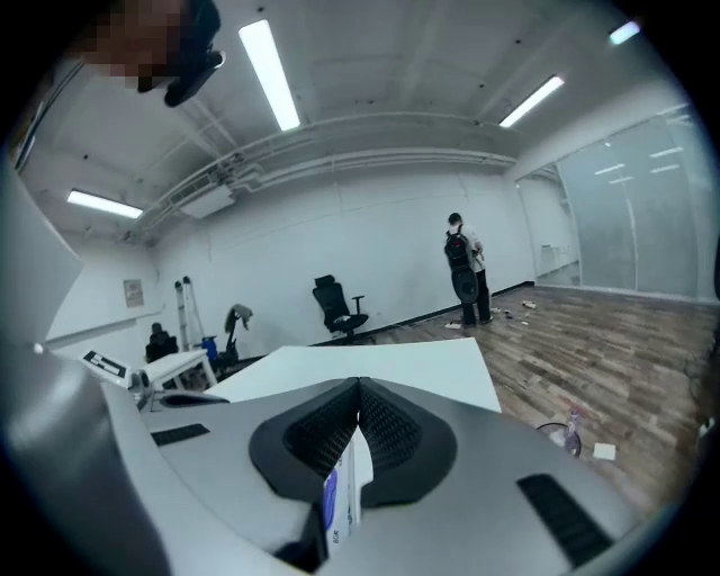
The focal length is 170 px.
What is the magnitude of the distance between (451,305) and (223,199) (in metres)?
4.343

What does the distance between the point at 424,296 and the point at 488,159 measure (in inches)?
121.73

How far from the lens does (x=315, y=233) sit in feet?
8.600

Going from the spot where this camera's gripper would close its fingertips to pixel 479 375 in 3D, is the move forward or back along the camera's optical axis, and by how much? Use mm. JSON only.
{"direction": "forward", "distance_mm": 221}

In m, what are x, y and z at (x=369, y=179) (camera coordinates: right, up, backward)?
(0.159, 1.994, -2.614)

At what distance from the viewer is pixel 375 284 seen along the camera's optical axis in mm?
2782

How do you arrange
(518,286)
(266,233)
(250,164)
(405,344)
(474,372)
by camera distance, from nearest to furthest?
(474,372), (405,344), (250,164), (266,233), (518,286)

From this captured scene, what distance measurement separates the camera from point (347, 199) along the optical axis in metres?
2.614

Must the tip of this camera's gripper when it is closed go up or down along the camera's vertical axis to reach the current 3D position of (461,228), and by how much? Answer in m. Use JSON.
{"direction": "up", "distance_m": 0.908}

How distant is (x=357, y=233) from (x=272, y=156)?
193.0 centimetres

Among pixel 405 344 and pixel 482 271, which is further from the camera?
pixel 482 271

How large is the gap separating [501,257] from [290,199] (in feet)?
13.938

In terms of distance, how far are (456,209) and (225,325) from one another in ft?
14.120

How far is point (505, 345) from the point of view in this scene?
1.455 m

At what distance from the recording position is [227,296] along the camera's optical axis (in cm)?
254.6

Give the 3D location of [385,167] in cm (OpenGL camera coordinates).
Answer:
(44.8, 228.9, -261.7)

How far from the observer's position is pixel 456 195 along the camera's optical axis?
9.057 feet

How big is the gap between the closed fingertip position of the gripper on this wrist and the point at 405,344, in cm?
54.0

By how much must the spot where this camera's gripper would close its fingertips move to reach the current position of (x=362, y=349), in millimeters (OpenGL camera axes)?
(17, -167, -550)

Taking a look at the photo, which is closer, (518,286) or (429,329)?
(429,329)

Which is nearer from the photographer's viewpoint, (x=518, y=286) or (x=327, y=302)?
(x=327, y=302)

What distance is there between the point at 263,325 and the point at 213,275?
1351mm

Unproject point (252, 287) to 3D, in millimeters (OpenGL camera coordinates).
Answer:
(-1821, 115, -2586)

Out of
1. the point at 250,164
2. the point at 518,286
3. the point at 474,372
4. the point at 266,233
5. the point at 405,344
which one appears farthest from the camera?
the point at 518,286

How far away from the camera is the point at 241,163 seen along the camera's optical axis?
1.825 metres

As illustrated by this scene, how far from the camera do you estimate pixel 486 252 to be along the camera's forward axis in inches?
114.45

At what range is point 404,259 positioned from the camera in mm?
2786
